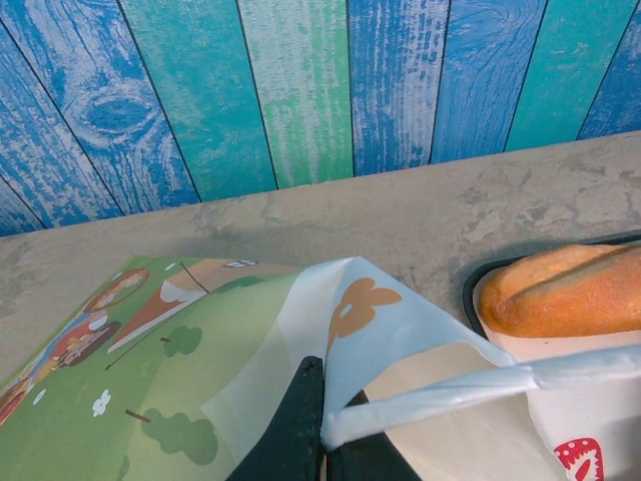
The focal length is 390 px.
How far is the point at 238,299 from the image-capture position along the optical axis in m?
0.194

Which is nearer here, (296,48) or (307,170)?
(296,48)

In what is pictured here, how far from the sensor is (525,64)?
1.331 feet

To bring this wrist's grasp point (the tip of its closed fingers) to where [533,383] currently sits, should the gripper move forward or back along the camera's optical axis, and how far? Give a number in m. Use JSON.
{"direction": "back", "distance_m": 0.017}

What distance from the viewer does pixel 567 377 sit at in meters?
0.079

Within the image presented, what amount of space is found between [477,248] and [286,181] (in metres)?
0.229

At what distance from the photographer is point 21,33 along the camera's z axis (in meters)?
0.324

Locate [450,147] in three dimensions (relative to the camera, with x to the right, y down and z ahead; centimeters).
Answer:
(15.4, -11.2, 47.0)

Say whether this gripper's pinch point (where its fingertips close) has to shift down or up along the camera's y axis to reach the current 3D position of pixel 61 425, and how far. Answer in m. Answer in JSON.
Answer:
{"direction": "down", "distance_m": 0.051}

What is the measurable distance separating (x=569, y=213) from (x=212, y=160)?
0.382 meters

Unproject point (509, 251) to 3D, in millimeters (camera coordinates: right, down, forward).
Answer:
(179, 10, 372)

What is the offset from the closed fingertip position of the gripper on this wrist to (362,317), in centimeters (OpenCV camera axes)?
(1.1, -1.1, 1.7)

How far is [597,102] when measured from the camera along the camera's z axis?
45.1 cm

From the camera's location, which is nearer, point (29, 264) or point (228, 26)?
point (228, 26)

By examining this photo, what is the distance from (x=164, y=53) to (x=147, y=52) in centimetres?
1.5

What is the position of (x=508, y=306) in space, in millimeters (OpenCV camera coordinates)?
(141, 49, 295)

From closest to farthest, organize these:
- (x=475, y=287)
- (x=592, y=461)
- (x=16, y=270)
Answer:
(x=592, y=461)
(x=475, y=287)
(x=16, y=270)

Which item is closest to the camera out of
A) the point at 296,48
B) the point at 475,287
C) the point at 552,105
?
the point at 475,287

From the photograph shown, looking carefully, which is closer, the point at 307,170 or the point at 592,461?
the point at 592,461

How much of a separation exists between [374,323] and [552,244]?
33.6cm

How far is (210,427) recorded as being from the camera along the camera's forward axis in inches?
6.06

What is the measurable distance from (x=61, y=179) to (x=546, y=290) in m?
0.485

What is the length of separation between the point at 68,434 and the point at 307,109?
34.2 cm

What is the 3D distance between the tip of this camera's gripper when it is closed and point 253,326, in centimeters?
9.0

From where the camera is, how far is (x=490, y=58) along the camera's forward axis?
1.299ft

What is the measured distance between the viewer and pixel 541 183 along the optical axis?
1.395 feet

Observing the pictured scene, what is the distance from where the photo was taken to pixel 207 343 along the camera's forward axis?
0.590 feet
